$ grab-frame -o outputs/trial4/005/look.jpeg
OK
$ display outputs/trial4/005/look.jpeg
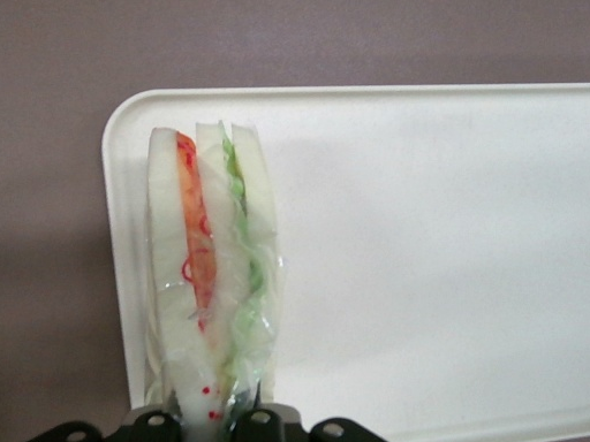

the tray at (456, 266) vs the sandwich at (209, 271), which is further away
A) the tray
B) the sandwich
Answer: A) the tray
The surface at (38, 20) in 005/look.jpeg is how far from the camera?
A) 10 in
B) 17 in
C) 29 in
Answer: A) 10 in
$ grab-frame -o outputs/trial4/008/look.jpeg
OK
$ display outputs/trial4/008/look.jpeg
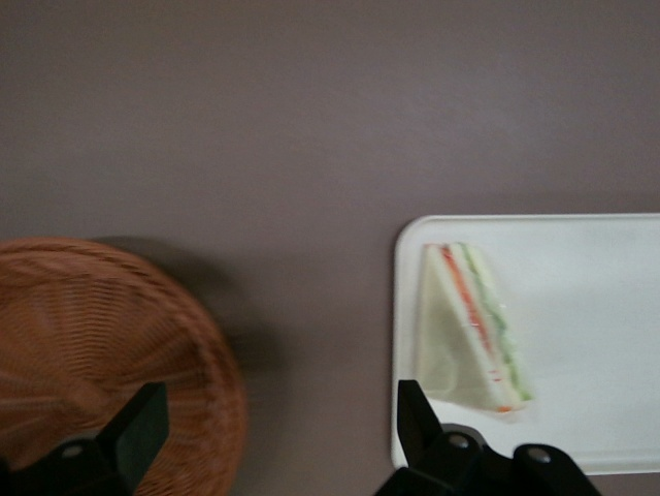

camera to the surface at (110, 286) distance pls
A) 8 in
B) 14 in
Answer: B) 14 in
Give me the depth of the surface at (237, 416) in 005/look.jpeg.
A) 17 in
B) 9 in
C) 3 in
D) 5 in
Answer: D) 5 in
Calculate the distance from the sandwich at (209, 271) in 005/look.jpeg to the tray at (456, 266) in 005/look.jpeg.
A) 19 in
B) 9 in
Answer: B) 9 in
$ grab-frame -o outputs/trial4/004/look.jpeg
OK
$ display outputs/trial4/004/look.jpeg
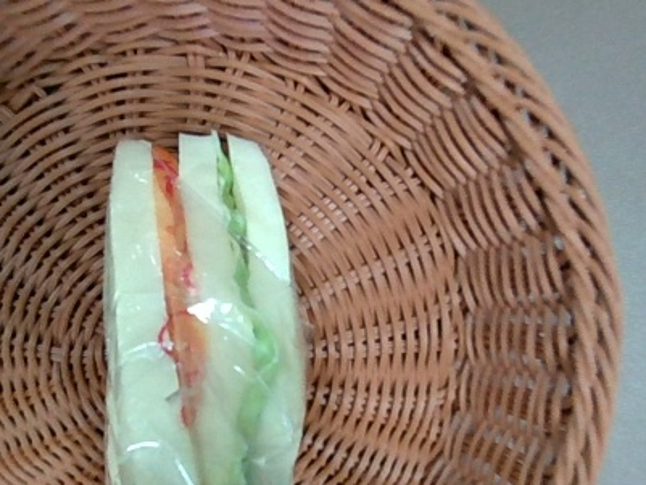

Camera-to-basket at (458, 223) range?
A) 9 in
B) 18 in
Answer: A) 9 in
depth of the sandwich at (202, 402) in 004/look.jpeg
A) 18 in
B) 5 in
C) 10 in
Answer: B) 5 in
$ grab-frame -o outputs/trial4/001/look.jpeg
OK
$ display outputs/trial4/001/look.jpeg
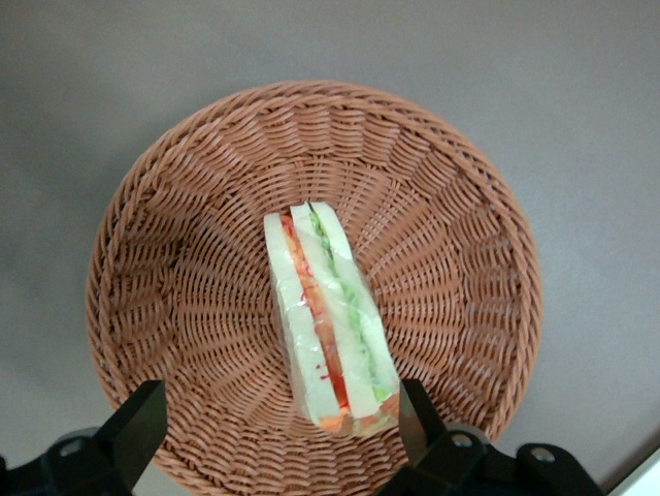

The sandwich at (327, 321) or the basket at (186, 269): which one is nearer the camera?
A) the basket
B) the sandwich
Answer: B) the sandwich
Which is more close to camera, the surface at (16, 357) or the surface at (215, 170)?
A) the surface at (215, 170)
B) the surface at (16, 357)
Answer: A) the surface at (215, 170)
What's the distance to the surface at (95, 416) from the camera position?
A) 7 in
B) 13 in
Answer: B) 13 in
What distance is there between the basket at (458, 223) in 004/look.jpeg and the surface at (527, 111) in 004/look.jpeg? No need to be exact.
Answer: 2 in.
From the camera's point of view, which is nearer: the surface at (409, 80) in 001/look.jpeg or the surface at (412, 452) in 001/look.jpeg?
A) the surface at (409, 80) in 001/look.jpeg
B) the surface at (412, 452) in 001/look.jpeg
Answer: B) the surface at (412, 452) in 001/look.jpeg
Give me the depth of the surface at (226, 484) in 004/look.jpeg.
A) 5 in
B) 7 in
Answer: A) 5 in
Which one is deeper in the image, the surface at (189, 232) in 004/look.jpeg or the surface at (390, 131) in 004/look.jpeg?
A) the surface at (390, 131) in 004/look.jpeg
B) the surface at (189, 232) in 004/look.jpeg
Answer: A) the surface at (390, 131) in 004/look.jpeg
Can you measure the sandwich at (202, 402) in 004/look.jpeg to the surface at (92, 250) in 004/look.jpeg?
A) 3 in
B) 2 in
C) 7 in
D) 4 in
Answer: D) 4 in
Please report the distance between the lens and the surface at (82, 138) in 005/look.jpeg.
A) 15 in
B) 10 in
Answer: B) 10 in
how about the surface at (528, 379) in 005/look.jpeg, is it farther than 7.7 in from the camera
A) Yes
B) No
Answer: A) Yes
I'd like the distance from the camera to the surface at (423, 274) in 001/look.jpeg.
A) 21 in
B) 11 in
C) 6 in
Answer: B) 11 in
